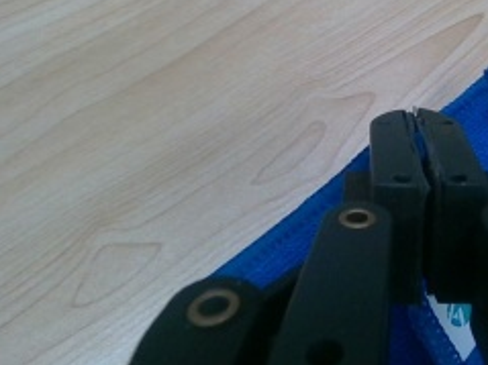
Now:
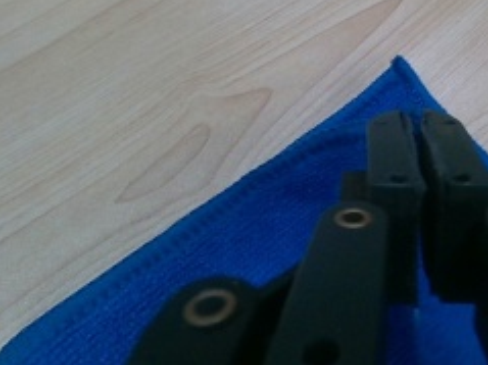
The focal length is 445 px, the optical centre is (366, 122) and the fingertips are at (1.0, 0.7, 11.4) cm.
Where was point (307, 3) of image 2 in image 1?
[400, 19]
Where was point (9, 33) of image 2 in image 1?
[158, 41]
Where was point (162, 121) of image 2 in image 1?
[285, 117]
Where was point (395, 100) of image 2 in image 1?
[485, 105]
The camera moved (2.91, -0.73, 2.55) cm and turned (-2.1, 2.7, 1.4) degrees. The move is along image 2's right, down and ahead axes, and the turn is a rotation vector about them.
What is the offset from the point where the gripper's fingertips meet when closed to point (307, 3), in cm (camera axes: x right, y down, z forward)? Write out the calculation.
Match in image 1: (400, 19)
Lens distortion: small
With the camera's turn undone = (400, 19) rotated by (2.1, -2.7, -1.4) degrees = (376, 1)
Disparity in x = 376 − 307 = 69 px
Pixels from centre = 376 − 366 = 10 px
Depth = (focal length × move right − pixels from centre × move ahead) ÷ disparity = (445 × 2.91 − 10 × 2.55) ÷ 69 = (1294.95 − 25.5) ÷ 69 = 1269.45 ÷ 69 = 18.4 cm
Right of the camera = (x − centre x) × depth ÷ focal length = (307 − 366) × 18.4 ÷ 445 = -2.4 cm
Down from the camera = (y − centre y) × depth ÷ focal length = (3 − 122) × 18.4 ÷ 445 = -4.9 cm
Offset = (right, down, depth) − fingertips = (-2.4, -4.9, 18.4) − (1.0, 0.7, 11.4) = (-3.4, -5.6, 7.0) cm
Between the fingers? no
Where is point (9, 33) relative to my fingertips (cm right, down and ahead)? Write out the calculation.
Match in image 1: (158, 41)
Lens distortion: small
With the camera's turn undone = (158, 41) rotated by (2.1, -2.7, -1.4) degrees = (128, 27)
Disparity in x = 128 − 9 = 119 px
Pixels from centre = 128 − 366 = -238 px
Depth = (focal length × move right − pixels from centre × move ahead) ÷ disparity = (445 × 2.91 − (-238) × 2.55) ÷ 119 = (1294.95 − (-606.9)) ÷ 119 = 1901.85 ÷ 119 = 16.0 cm
Right of the camera ≈ -13.0 cm
Down from the camera ≈ -3.2 cm
Offset = (right, down, depth) − fingertips = (-13.0, -3.2, 16.0) − (1.0, 0.7, 11.4) = (-14.0, -3.9, 4.6) cm
Between the fingers? no
